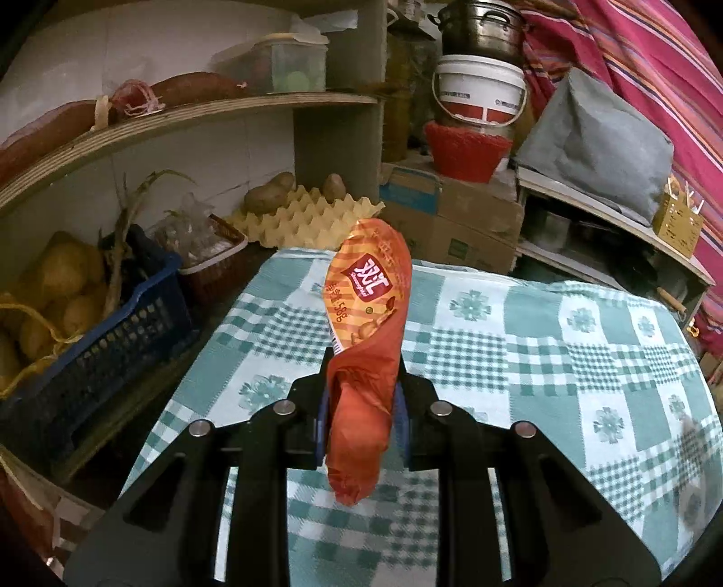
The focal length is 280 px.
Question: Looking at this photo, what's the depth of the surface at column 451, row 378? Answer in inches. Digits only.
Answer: 8.9

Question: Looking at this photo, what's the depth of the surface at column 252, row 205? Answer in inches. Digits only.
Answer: 22.4

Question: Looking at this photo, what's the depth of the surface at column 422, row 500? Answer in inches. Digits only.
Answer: 5.6

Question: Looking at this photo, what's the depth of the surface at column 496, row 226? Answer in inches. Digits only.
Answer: 22.0

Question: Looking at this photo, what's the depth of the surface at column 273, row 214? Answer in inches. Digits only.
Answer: 23.7

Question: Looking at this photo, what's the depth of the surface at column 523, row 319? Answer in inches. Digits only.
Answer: 11.0

